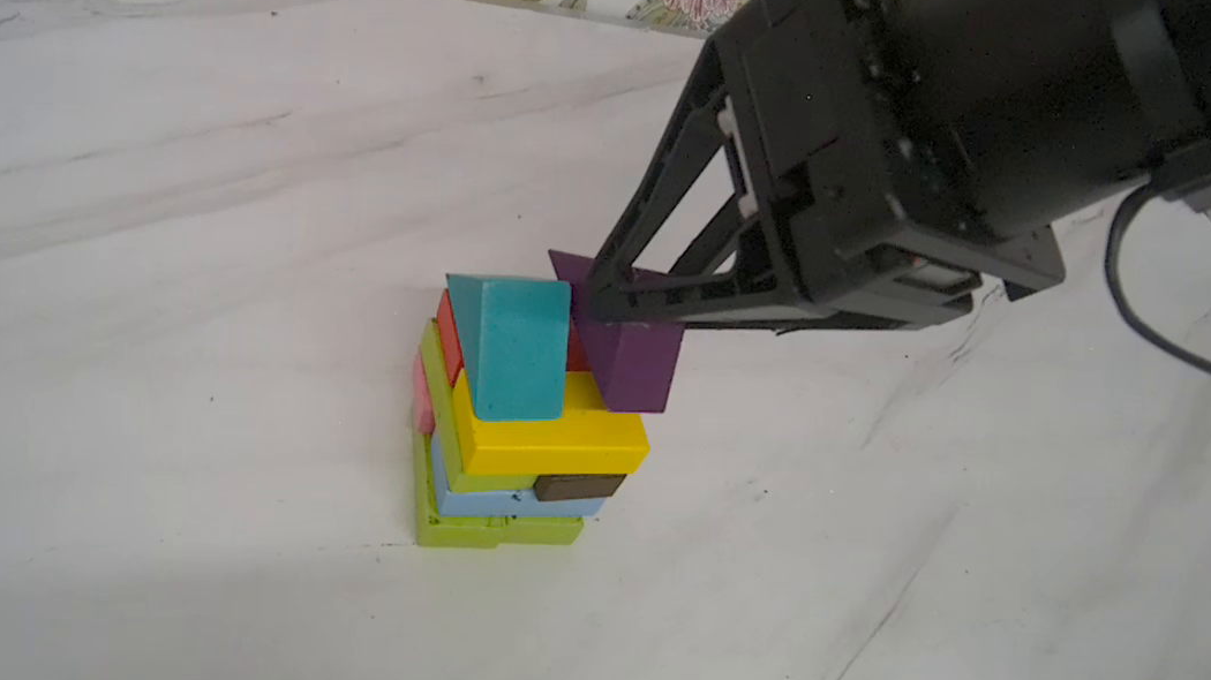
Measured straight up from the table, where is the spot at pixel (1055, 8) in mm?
About 206mm

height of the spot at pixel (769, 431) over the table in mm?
About 0mm

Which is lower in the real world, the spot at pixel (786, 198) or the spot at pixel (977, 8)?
The spot at pixel (786, 198)

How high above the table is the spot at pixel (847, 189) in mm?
About 176mm

